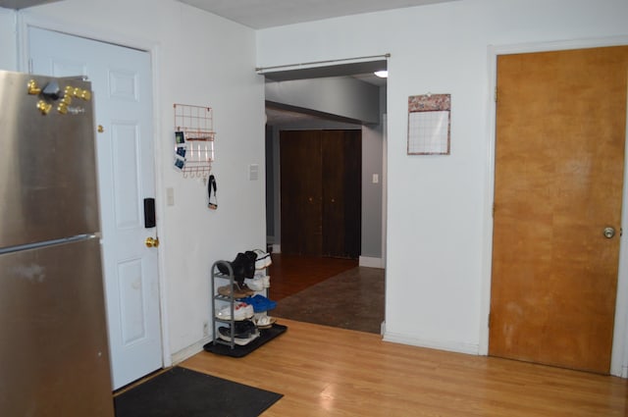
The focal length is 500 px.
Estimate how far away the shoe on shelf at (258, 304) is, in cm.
399.0
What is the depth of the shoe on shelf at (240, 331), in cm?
375.8
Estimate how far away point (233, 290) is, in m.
3.743
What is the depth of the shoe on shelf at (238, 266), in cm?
373.4
